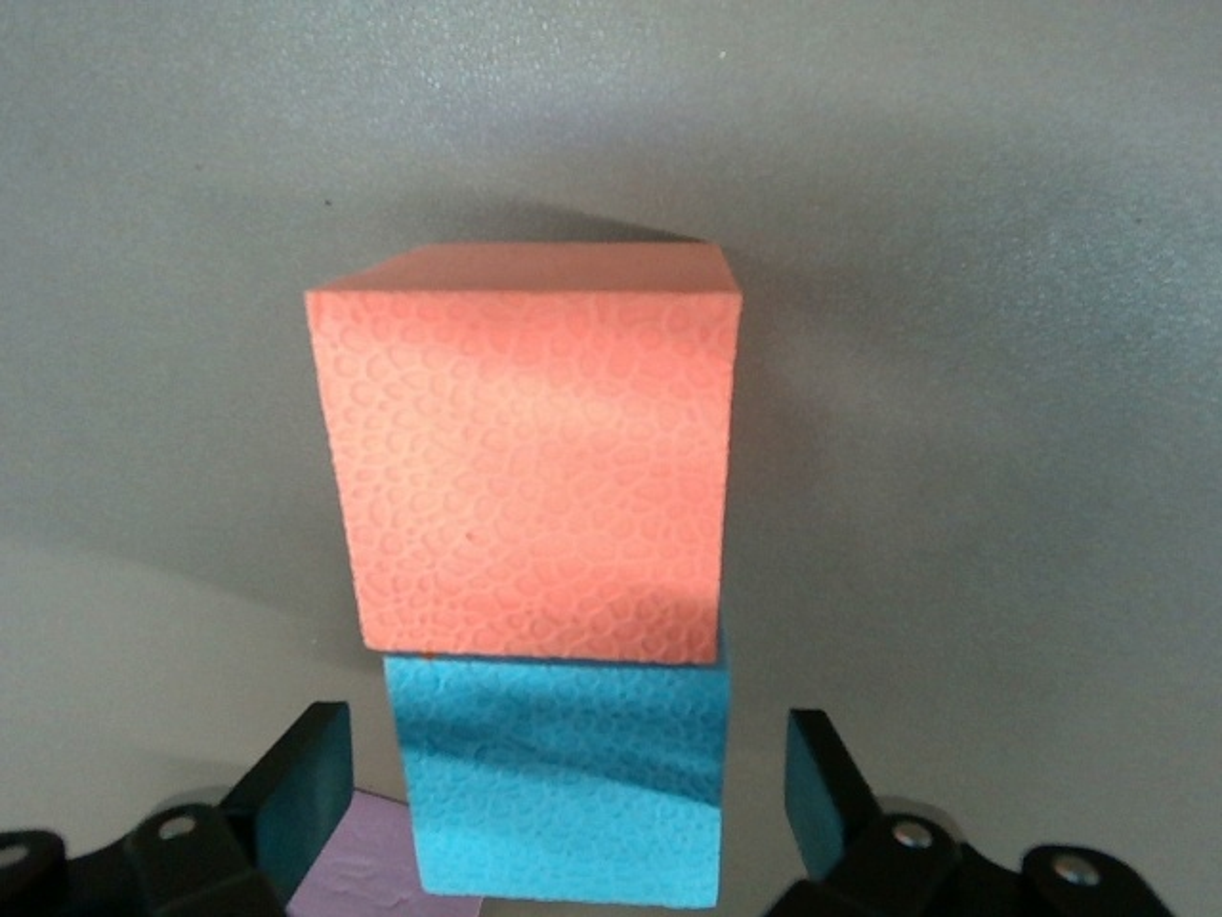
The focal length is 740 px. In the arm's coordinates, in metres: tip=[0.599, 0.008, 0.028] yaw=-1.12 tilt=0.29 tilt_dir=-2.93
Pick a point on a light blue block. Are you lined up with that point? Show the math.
Light blue block: at (566, 778)
Spot straight below the gripper: (570, 746)
Error right in the picture ~ 0.003 m
Error up in the picture ~ 0.017 m (measured parallel to the ground, though from here the point appears below the landing spot)
Picture right, in the arm's axes = (cos(yaw), sin(yaw)) = (cos(-1.12), sin(-1.12)) = (0.436, -0.900)
Picture up, in the arm's axes = (-sin(yaw), cos(yaw)) = (0.900, 0.436)
Move = error right * picture right + error up * picture up = 0.003 * (0.436, -0.900) + 0.017 * (0.900, 0.436) = (0.017, 0.005) m
Target = tip + move = (0.599, 0.008) + (0.017, 0.005) = (0.616, 0.013) m
Distance to move = sqrt(0.017**2 + 0.005**2) = 0.018 m
Lined up (within 0.02 m)? 0.018 < 0.02, so yes
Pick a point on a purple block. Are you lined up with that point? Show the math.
Purple block: at (363, 877)
Spot straight below the gripper: (570, 746)
Error right in the picture ~ -0.062 m
Error up in the picture ~ -0.059 m
Picture right, in the arm's axes = (cos(yaw), sin(yaw)) = (cos(-1.12), sin(-1.12)) = (0.436, -0.900)
Picture up, in the arm's axes = (-sin(yaw), cos(yaw)) = (0.900, 0.436)
Move = error right * picture right + error up * picture up = -0.062 * (0.436, -0.900) + (-0.059) * (0.900, 0.436) = (-0.080, 0.030) m
Target = tip + move = (0.599, 0.008) + (-0.080, 0.030) = (0.519, 0.038) m
Distance to move = sqrt((-0.080)**2 + 0.030**2) = 0.085 m
Lined up (within 0.02 m)? 0.085 >= 0.02, so no
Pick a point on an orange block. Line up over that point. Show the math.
Orange block: at (527, 396)
Spot straight below the gripper: (570, 746)
Error right in the picture ~ 0.001 m
Error up in the picture ~ 0.089 m
Picture right, in the arm's axes = (cos(yaw), sin(yaw)) = (cos(-1.12), sin(-1.12)) = (0.436, -0.900)
Picture up, in the arm's axes = (-sin(yaw), cos(yaw)) = (0.900, 0.436)
Move = error right * picture right + error up * picture up = 0.001 * (0.436, -0.900) + 0.089 * (0.900, 0.436) = (0.081, 0.038) m
Target = tip + move = (0.599, 0.008) + (0.081, 0.038) = (0.680, 0.046) m
Distance to move = sqrt(0.081**2 + 0.038**2) = 0.089 m
Already lined up (within 0.02 m)? 0.089 >= 0.02, so no
